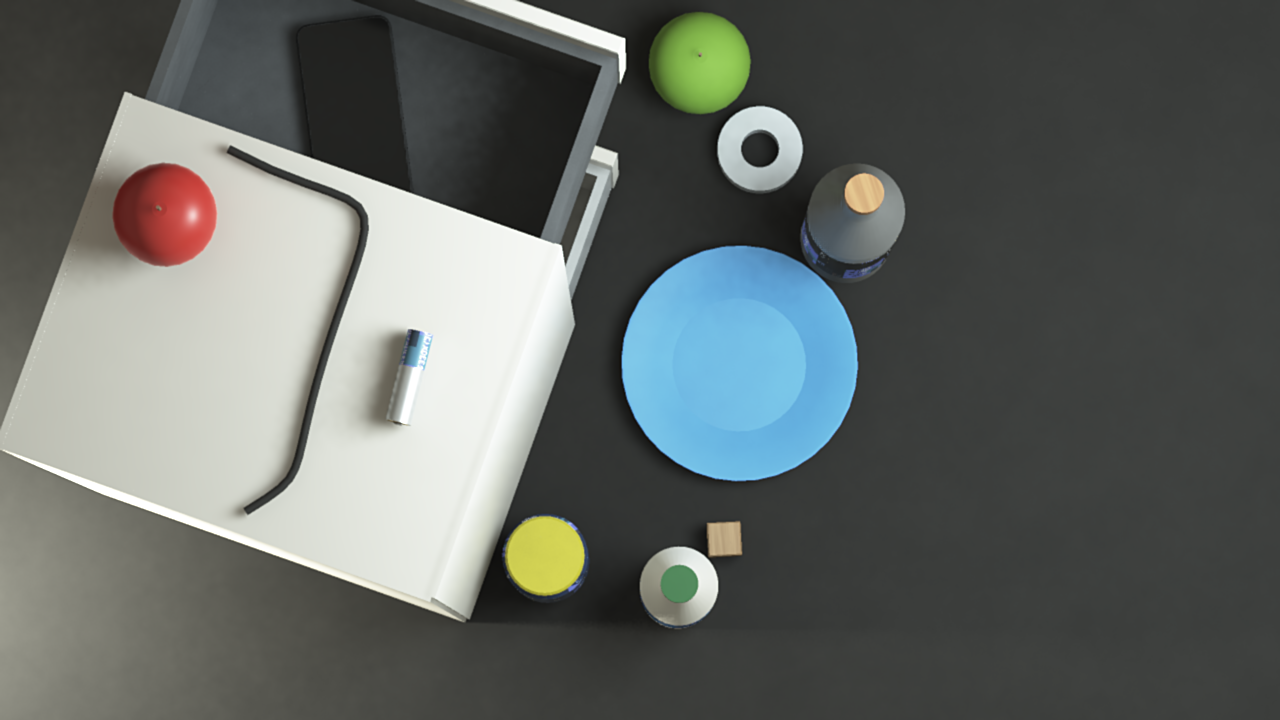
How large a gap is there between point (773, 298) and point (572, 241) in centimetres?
17.4

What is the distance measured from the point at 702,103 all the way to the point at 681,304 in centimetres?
16.9

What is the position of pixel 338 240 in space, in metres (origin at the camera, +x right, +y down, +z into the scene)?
(-0.210, -0.083, 2.986)

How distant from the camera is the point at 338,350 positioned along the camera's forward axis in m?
2.980

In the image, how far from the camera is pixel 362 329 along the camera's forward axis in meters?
2.981

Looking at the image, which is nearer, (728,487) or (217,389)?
(217,389)

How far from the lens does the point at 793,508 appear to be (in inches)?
140.08

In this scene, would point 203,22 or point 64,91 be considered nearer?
point 203,22

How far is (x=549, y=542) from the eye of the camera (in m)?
3.436

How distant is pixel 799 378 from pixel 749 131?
0.687ft

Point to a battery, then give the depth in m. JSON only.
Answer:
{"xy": [409, 377], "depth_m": 2.960}

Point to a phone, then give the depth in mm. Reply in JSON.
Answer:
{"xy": [355, 98], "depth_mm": 3130}

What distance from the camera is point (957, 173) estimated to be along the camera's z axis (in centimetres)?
358.2

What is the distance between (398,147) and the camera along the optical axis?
3.127 meters

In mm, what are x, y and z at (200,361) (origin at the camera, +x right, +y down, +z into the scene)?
(-305, 1, 2979)

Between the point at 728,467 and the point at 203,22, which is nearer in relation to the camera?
the point at 203,22

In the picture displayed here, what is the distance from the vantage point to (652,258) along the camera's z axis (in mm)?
3576

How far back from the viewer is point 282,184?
2990 mm

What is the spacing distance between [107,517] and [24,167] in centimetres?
30.1
